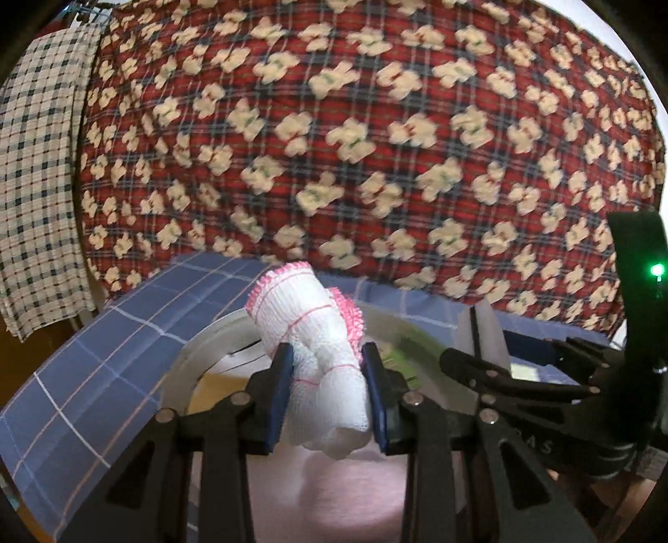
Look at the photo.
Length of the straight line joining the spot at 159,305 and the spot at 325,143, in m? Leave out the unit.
0.367
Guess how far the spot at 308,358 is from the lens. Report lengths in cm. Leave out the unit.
11.0
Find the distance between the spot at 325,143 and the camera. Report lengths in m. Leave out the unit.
0.365
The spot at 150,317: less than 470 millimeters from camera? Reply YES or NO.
YES
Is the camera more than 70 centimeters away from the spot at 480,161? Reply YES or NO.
NO
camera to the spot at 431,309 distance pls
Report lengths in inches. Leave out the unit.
17.0
